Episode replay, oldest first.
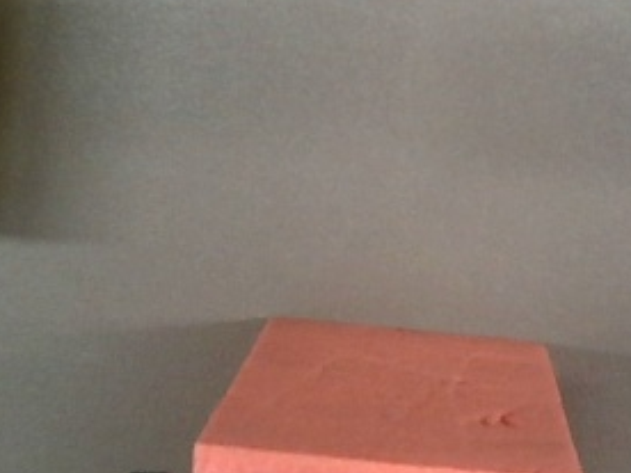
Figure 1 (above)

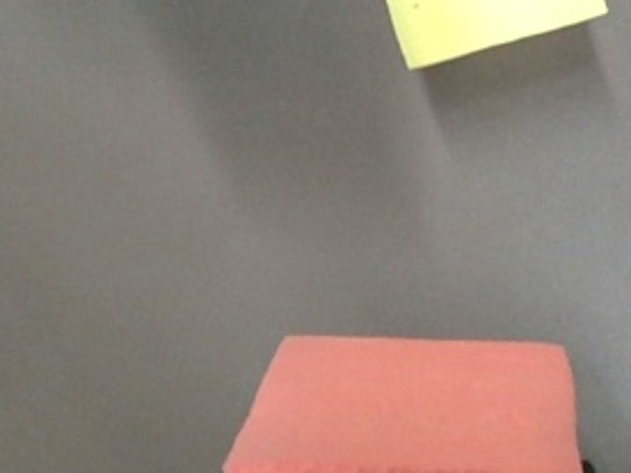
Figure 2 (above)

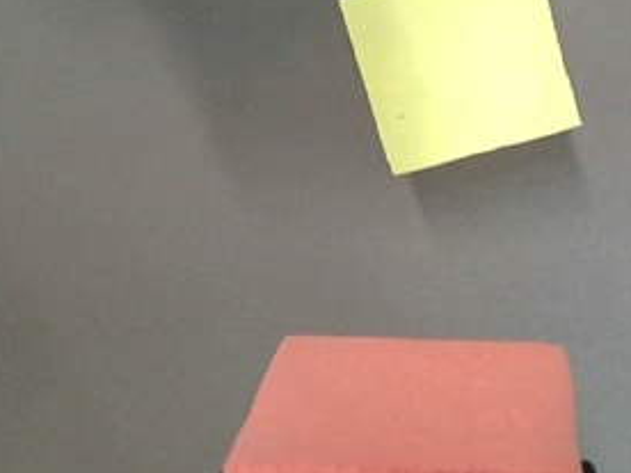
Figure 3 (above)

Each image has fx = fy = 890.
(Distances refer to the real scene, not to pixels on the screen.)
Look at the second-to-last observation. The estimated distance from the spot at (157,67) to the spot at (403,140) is 96 millimeters.
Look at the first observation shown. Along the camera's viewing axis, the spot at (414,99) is 180 millimeters out.
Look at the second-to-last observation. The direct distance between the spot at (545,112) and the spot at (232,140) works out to 119 millimeters.
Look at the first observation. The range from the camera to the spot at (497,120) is 179 millimeters.
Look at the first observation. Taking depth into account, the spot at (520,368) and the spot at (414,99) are 59 millimeters apart.
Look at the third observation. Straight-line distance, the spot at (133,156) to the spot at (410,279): 119 millimeters.
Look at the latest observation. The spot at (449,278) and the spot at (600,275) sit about 60 millimeters from each other.
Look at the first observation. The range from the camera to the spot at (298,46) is 181 millimeters.
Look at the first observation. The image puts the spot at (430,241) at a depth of 187 millimeters.
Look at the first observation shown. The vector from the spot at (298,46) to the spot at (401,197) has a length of 37 millimeters.
